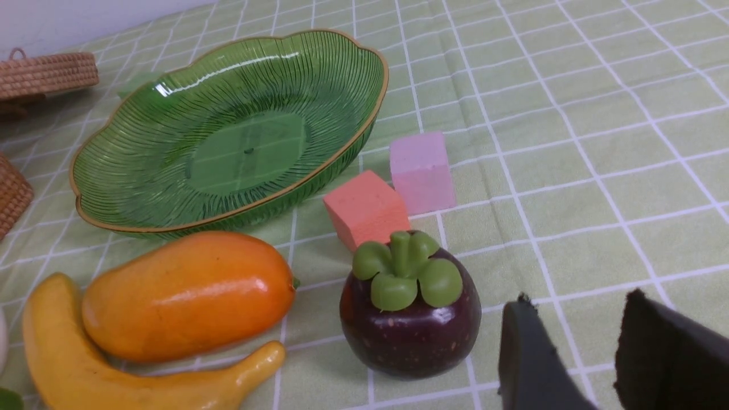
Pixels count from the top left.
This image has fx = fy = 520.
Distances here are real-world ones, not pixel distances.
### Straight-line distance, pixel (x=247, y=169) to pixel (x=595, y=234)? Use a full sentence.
The estimated distance from pixel (x=595, y=234) to pixel (x=247, y=169) is 26.2 centimetres.

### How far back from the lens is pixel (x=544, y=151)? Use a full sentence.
The z-distance from the camera to pixel (x=544, y=151) is 34.1 centimetres.

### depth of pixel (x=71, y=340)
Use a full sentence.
From where the picture was taken, pixel (x=71, y=340) is about 27.7 centimetres away.

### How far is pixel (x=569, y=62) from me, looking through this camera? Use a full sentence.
As far as I can tell, pixel (x=569, y=62) is 40.7 centimetres from the camera.

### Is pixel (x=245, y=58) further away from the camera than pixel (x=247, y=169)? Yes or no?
yes

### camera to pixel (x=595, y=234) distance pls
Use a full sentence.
Seen from the camera, pixel (x=595, y=234) lies at a depth of 28.3 centimetres.

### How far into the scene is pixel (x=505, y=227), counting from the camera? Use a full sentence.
From the viewpoint of this photo, pixel (x=505, y=227) is 30.3 centimetres away.

